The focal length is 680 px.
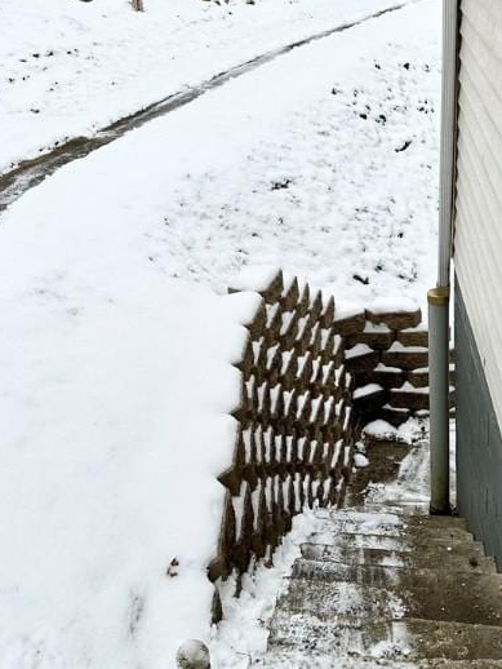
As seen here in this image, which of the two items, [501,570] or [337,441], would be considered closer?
[501,570]

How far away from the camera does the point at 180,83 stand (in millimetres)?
9408

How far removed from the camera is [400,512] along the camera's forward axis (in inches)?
198

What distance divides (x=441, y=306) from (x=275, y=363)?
1.20 metres

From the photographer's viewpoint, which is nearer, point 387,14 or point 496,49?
point 496,49

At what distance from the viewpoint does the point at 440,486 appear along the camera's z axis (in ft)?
16.9

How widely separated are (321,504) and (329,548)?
1.45 meters

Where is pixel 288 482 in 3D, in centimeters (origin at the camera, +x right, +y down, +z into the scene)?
(25, 97, 461)

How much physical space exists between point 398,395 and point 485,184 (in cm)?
362

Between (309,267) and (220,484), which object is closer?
(220,484)

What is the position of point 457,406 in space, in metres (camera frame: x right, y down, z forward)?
(1.51, 0.52, 5.02)

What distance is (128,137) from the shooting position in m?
7.44

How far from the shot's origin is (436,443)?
16.4ft

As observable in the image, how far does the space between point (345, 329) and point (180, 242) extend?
5.86 feet

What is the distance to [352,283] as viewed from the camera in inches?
272

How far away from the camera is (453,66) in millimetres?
3984

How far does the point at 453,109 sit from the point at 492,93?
1146mm

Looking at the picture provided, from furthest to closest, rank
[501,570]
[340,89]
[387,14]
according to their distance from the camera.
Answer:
[387,14] → [340,89] → [501,570]

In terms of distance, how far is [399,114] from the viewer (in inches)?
382

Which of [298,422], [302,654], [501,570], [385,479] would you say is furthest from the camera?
[385,479]

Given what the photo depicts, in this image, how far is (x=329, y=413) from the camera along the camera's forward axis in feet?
18.8

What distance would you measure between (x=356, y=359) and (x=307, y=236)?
57.6 inches

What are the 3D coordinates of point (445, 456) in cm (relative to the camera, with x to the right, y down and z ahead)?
(141, 87, 501)
